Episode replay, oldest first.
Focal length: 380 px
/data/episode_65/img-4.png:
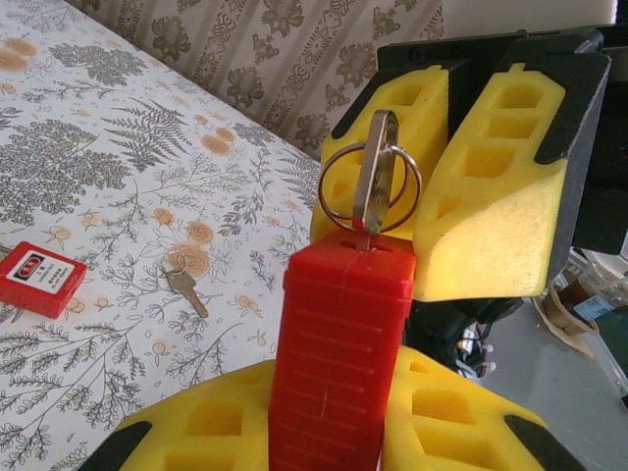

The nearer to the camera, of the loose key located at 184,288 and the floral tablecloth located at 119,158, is the loose key.
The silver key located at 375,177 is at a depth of 7.3cm.
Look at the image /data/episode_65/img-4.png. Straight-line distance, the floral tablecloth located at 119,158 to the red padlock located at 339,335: 41.4cm.
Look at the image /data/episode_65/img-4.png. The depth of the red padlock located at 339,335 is 6.2cm.
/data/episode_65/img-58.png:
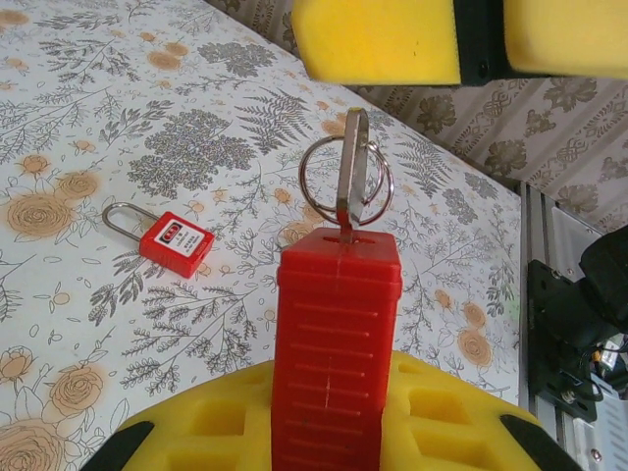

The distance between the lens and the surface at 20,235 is 27.7cm.
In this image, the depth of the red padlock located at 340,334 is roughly 6.2cm.
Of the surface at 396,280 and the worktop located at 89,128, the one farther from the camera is the worktop located at 89,128.
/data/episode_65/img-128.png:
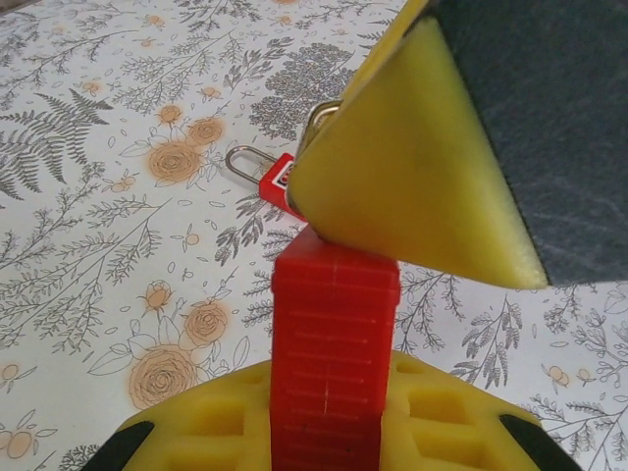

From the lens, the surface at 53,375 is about 22.7cm away.
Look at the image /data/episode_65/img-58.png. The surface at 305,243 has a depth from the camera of 7.0cm.
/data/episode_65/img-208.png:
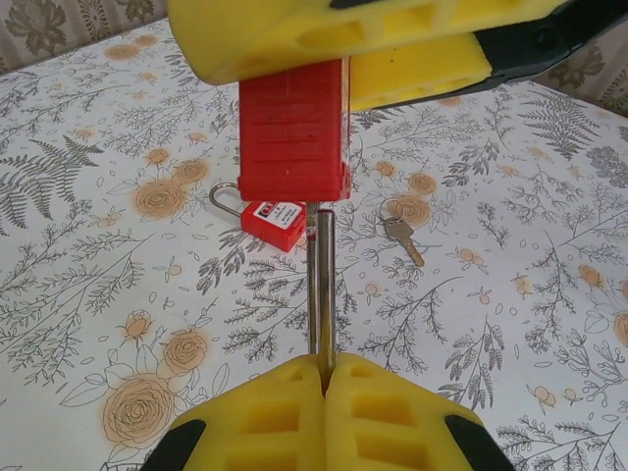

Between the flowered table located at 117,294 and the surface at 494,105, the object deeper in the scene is the surface at 494,105.
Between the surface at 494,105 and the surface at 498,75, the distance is 43.8cm.
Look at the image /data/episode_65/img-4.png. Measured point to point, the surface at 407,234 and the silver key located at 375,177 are 2.6cm apart.
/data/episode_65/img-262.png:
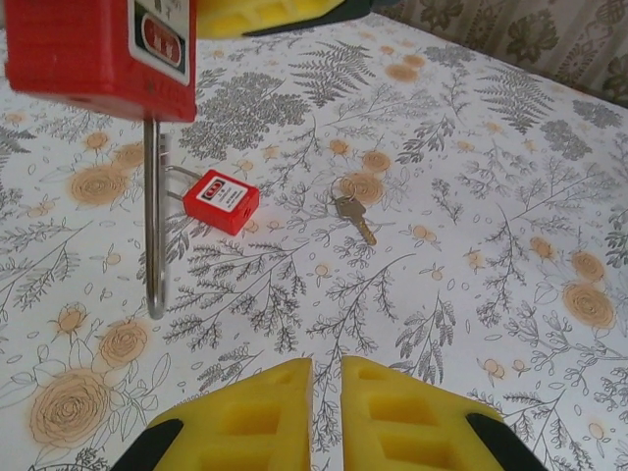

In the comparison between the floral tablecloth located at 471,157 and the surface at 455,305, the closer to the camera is the surface at 455,305.
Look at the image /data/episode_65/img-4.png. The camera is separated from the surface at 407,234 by 9.3cm.
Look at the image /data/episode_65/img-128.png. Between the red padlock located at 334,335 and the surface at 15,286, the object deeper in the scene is the surface at 15,286.
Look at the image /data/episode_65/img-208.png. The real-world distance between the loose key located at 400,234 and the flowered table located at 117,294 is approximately 22.5cm.
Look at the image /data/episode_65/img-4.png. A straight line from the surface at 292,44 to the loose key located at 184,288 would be 45.2cm long.
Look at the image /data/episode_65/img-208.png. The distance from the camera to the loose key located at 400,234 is 32.8cm.
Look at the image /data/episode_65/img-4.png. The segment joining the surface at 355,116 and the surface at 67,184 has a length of 33.0cm.
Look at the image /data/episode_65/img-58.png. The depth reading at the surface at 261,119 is 48.6cm.
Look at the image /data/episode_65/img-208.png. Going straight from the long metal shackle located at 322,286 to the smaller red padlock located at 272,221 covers 22.3cm.
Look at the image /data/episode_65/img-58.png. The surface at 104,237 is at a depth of 30.1cm.
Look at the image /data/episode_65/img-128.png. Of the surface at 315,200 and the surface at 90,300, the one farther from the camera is the surface at 90,300.
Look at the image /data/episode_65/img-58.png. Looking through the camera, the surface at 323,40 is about 8.8cm away.
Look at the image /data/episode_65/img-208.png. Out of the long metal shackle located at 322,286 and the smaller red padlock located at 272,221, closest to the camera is the long metal shackle.
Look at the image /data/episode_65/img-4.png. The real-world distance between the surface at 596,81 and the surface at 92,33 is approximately 65.2cm.
